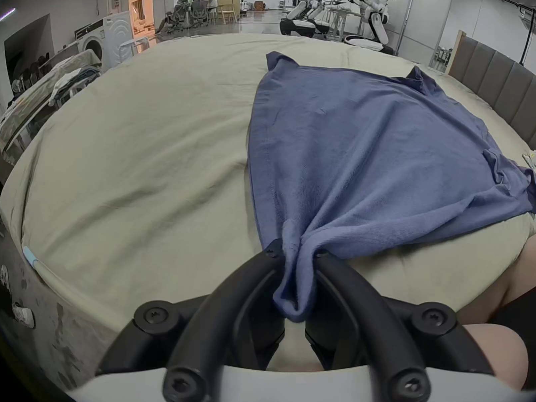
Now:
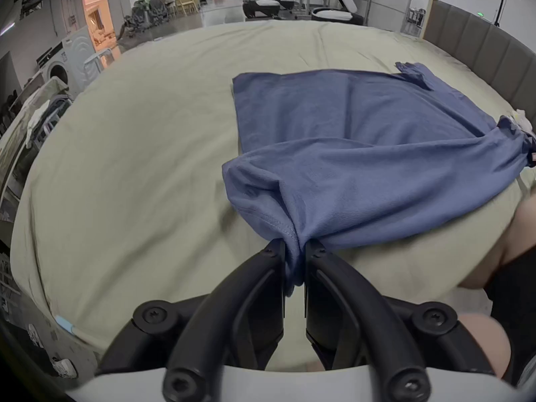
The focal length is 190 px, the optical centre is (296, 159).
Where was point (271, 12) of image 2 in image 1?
[306, 34]
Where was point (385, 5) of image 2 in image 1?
[415, 40]
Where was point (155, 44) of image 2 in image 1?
[191, 40]
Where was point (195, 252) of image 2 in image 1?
[178, 211]
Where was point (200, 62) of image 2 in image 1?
[230, 59]
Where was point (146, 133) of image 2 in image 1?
[165, 105]
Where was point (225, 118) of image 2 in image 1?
[243, 104]
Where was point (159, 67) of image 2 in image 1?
[191, 57]
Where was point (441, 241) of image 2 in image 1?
[446, 255]
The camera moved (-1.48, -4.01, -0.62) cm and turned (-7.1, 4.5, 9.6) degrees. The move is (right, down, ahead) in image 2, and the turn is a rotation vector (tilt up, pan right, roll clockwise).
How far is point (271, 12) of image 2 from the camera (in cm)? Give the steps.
In image 1: (306, 34)
Lens distortion: too large to triangulate
Estimated depth ≈ 291.2 cm
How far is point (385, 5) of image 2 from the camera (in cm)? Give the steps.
In image 1: (415, 40)
Lens distortion: too large to triangulate
Estimated depth ≈ 222.4 cm
